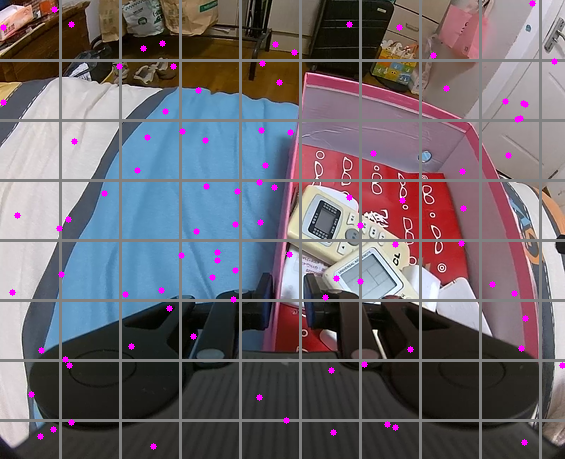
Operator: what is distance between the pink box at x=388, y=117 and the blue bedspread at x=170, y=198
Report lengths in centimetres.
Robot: 25.1 cm
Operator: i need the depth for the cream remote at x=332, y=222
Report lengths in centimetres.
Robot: 22.2 cm
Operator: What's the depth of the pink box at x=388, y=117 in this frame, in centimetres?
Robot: 26.2 cm
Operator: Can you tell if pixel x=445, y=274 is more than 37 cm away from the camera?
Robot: no
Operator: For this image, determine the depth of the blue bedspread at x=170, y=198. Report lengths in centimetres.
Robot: 25.4 cm
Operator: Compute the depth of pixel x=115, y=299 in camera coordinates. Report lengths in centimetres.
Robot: 19.3 cm
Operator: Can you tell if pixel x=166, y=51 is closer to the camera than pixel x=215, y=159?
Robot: no
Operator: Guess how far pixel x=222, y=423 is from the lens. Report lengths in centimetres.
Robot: 4.0 cm
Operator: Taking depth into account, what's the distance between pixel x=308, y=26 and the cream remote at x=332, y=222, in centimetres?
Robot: 149.3 cm
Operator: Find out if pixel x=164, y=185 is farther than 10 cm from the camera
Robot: yes
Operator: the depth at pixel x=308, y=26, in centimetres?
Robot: 121.5 cm
